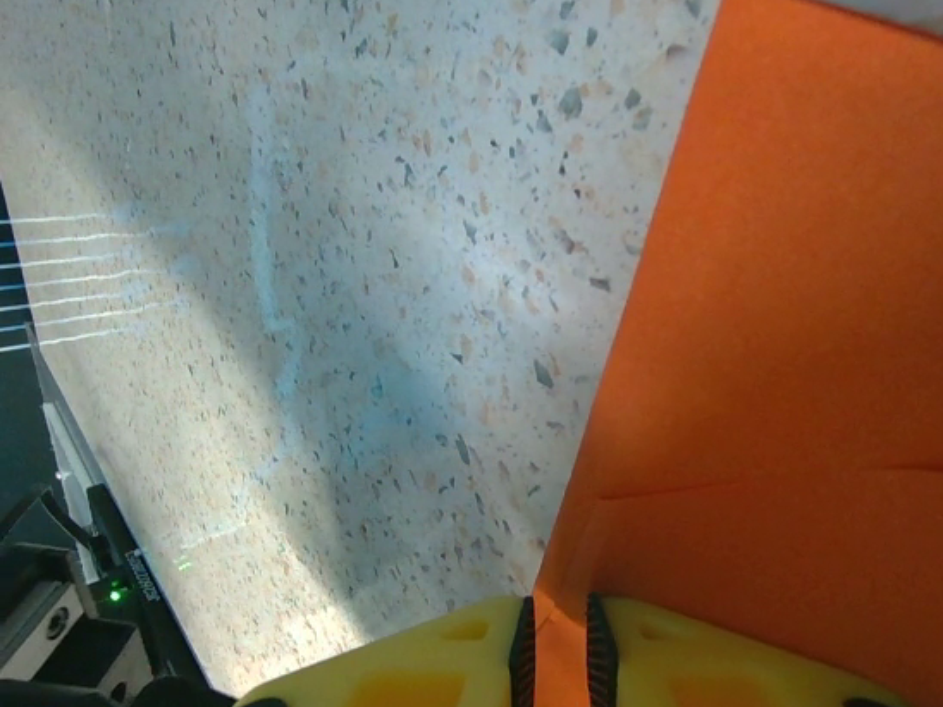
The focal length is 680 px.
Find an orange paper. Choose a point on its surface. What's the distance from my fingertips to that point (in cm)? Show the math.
Where the fingertips would meet: pixel (563, 628), depth ≈ 9.3 cm
Orange paper: pixel (838, 458), depth ≈ 6.2 cm
Ahead = object depth - fingertip depth = 6.2 - 9.3 = -3.1 cm
Right of the fingertips ≈ 2.5 cm
Down from the fingertips ≈ -2.7 cm
Distance = √(ahead² + right² + down²) = √((-3.1)² + 2.5² + (-2.7)²) = 4.8 cm
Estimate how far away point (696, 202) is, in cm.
6.6
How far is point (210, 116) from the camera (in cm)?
16.1
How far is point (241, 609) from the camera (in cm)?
25.3
